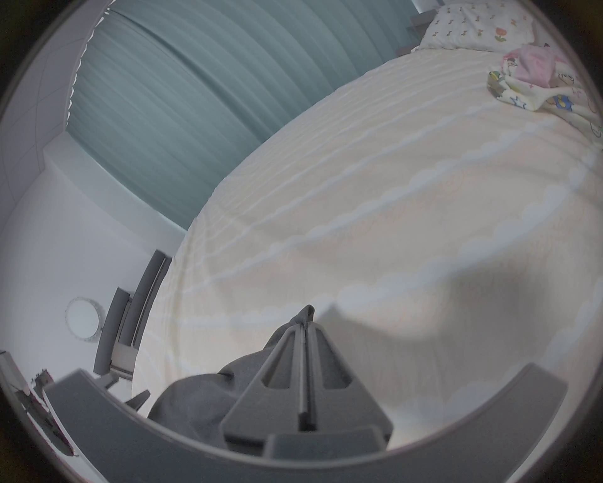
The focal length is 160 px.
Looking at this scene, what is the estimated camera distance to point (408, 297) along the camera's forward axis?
0.085 m

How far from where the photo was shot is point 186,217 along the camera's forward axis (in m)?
1.838

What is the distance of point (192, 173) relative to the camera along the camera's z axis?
4.573 feet

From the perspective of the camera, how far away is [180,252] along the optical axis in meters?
0.680

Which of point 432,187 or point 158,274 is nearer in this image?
point 432,187

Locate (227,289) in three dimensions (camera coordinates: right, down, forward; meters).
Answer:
(-0.107, 0.069, 0.219)

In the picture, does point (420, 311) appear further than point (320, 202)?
No

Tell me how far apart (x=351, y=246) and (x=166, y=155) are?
76.61 inches

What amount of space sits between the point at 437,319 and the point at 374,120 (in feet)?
0.989

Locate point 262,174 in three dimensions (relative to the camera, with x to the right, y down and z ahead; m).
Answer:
(-0.112, -0.194, 0.444)

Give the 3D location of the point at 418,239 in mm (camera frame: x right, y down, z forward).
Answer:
(82, -2, 98)

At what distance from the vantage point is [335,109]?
16.35 inches

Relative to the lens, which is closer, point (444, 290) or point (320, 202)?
point (444, 290)

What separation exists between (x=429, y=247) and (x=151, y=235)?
2.469m

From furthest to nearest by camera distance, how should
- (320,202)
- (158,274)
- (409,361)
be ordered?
(158,274), (320,202), (409,361)

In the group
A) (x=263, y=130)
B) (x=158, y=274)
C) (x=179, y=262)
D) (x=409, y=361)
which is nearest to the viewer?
(x=409, y=361)

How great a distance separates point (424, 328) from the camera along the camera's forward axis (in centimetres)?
7.0

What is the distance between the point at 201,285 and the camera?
11.46 inches

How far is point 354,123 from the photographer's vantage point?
0.873ft

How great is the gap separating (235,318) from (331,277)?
12.8 cm

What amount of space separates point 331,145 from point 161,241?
233.7 centimetres

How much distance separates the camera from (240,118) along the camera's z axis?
1.047 m

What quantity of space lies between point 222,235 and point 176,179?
5.581ft
